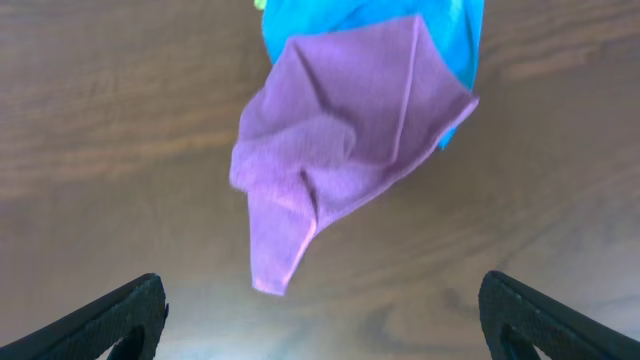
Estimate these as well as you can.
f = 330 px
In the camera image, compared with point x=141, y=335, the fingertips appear higher.
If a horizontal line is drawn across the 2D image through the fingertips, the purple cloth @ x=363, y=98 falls above it.
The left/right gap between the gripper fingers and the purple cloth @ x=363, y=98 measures 0.04 metres right.
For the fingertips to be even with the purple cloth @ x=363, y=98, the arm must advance 0.24 metres.
